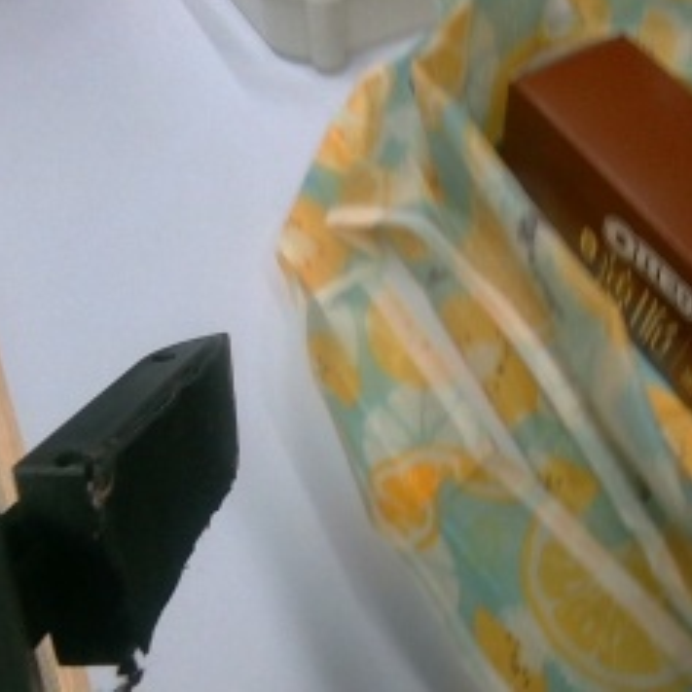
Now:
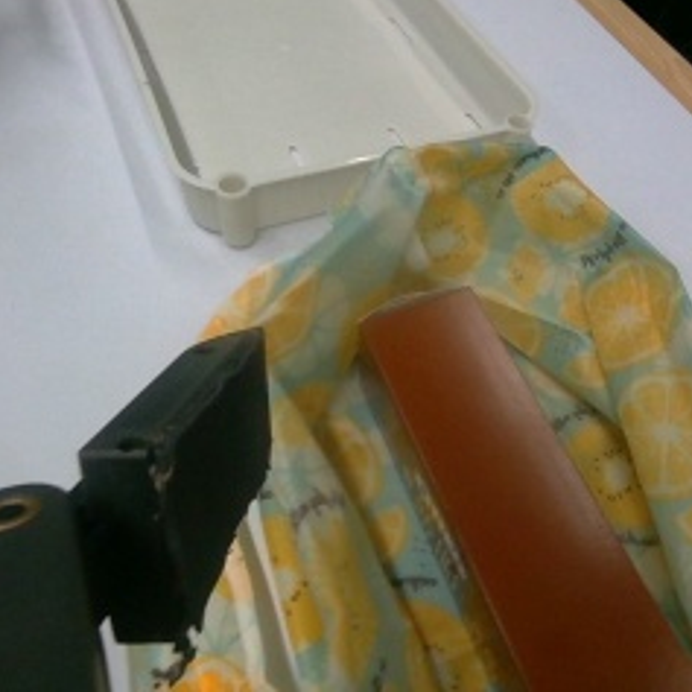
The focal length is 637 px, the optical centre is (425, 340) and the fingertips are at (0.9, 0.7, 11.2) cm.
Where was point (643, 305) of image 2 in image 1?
out of view
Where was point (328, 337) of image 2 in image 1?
[481, 94]
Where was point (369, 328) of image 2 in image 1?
[525, 80]
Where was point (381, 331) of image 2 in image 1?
[539, 79]
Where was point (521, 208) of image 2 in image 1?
out of view
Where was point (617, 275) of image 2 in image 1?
out of view
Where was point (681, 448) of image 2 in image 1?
out of view
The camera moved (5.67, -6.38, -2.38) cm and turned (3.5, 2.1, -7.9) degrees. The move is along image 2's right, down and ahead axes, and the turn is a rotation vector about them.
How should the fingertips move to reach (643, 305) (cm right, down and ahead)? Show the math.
In image 1: out of view, so can't triangulate
Estimated depth ≈ 26.3 cm
Right of the camera = (x − centre x) × depth / focal length = (643 − 425) × 26.3 / 637 = 9.0 cm
Down from the camera = (y − centre y) × depth / focal length = (305 − 340) × 26.3 / 637 = -1.4 cm
Offset = (right, down, depth) − fingertips = (9.0, -1.4, 26.3) − (0.9, 0.7, 11.2) = (8.1, -2.1, 15.1) cm
Is that point where the fingertips would close? no
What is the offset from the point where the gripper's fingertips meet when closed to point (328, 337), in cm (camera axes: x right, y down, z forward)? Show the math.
In image 1: (481, 94)
Lens distortion: small
Corrected for the turn = (481, 94) rotated by (-3.5, -2.1, 7.9) degrees = (486, 146)
Parallax in y = 146 − 337 = -191 px
Pixels from centre = 146 − 340 = -194 px
Depth = (focal length × move down − pixels from centre × move ahead) / parallax = (637 × (-6.38) − (-194) × (-2.38)) / (-191) = (-4064.06 − 461.72) / (-191) = -4525.78 / (-191) = 23.7 cm
Right of the camera = (x − centre x) × depth / focal length = (328 − 425) × 23.7 / 637 = -3.6 cm
Down from the camera = (y − centre y) × depth / focal length = (337 − 340) × 23.7 / 637 = -0.1 cm
Offset = (right, down, depth) − fingertips = (-3.6, -0.1, 23.7) − (0.9, 0.7, 11.2) = (-4.5, -0.8, 12.5) cm
Is that point where the fingertips would close? no
